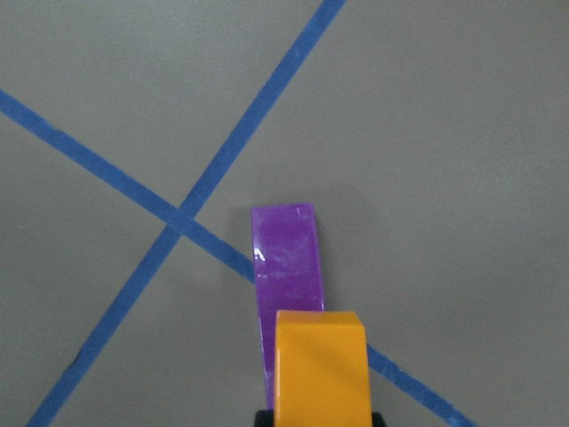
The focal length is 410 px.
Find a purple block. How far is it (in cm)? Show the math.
Location: (285, 242)
Edge pixels: (258, 308), (323, 302)
Size in pixels = √((323 − 258)² + (308 − 302)²) = 65 px
Real size ≈ 3.0 cm
Depth = focal length × real size ÷ size in pixels = 410 × 3.0 ÷ 65 = 18.9 cm
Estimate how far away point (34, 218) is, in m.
0.218
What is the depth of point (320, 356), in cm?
14.2
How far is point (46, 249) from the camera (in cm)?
21.9
